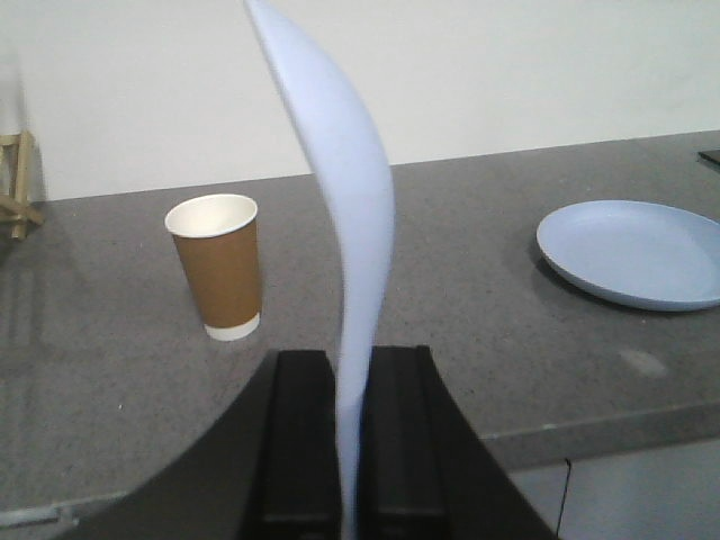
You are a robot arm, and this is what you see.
Prompt: what's the real distance pixel <393, 357> to pixel <93, 61>
(Unit: millimetres) Number only.
Response: 877

Prompt: Need depth of pixel <627, 475> from the camera. (Unit: millimetres) Number only.
Response: 501

Prompt: Check: pixel <450, 455> nearer than 60 mm to camera?
Response: No.

